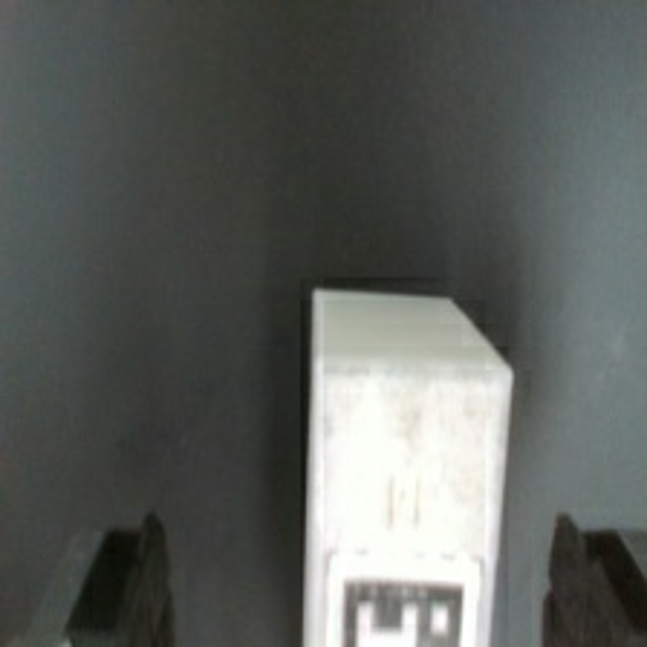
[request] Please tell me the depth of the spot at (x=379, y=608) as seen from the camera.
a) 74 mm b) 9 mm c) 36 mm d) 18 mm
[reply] a
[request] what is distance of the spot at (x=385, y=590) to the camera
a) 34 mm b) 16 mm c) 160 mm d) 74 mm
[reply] d
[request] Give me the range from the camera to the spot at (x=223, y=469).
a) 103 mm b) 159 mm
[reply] a
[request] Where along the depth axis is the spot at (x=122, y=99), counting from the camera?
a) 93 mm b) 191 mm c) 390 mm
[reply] a
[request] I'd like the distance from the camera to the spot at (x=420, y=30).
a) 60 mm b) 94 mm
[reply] b
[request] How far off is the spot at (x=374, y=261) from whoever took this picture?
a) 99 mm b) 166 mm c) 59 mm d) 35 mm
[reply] a
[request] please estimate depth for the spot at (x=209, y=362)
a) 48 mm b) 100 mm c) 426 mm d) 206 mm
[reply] b
